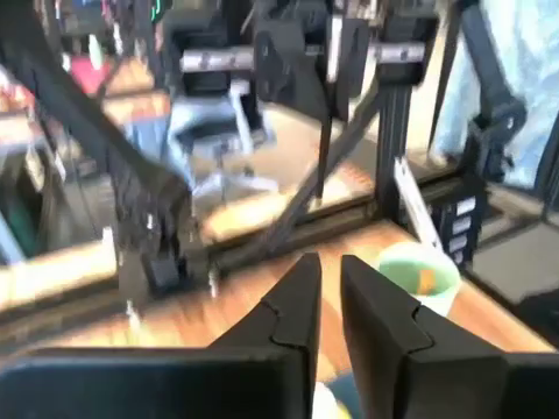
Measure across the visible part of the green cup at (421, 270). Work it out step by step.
Physical span ≈ 8.3 cm
Edge pixels: (389, 247), (455, 294)
Span in pixels = √((455 - 389)² + (294 - 247)²) = 81 px
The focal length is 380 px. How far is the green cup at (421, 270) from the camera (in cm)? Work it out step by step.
Depth = focal length × physical span / span in pixels = 380 × 8.3 / 81 = 38.9 cm
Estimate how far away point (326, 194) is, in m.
0.693
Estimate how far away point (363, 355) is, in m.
0.082
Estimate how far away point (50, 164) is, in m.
2.276
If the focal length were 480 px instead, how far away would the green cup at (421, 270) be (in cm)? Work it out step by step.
Depth = focal length × physical span / span in pixels = 480 × 8.3 / 81 = 49.2 cm
